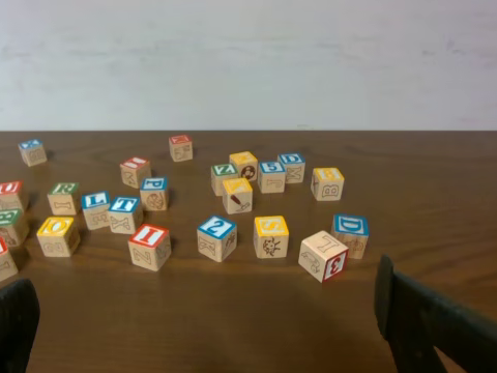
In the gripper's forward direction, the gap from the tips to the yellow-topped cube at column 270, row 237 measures 0.201 meters.
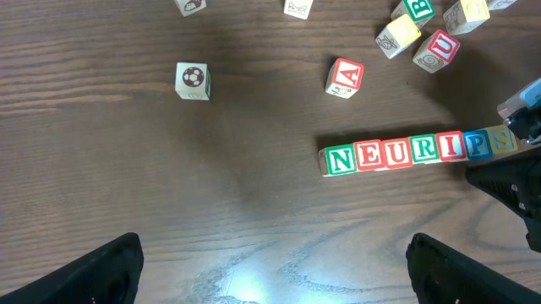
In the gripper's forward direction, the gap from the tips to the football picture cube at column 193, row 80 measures 0.206 meters.
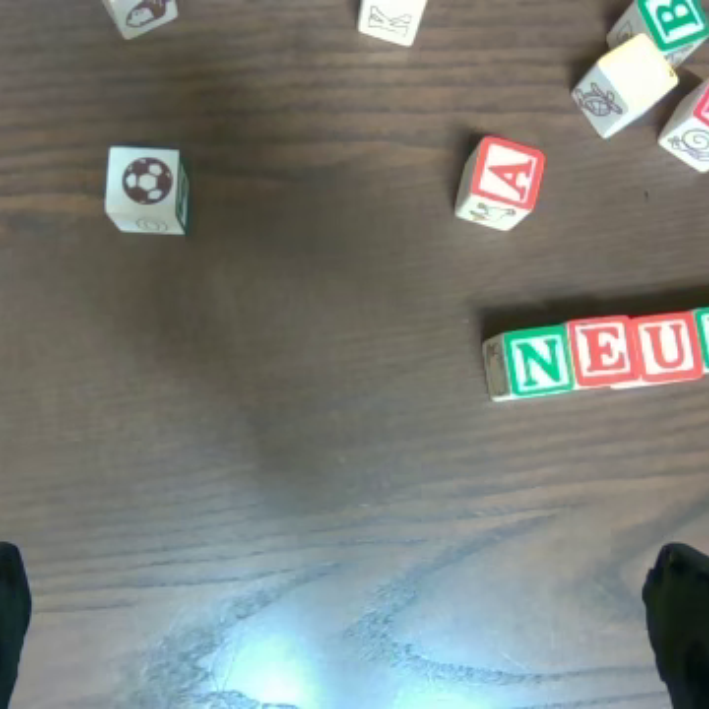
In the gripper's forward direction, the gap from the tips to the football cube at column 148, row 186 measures 0.209 meters.
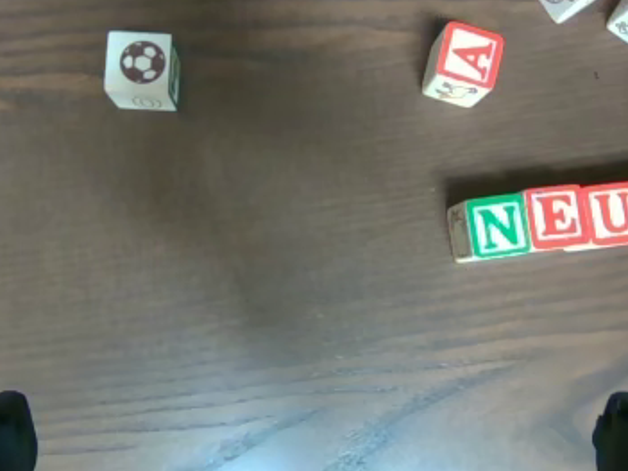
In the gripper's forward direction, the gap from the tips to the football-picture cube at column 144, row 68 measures 0.209 meters.
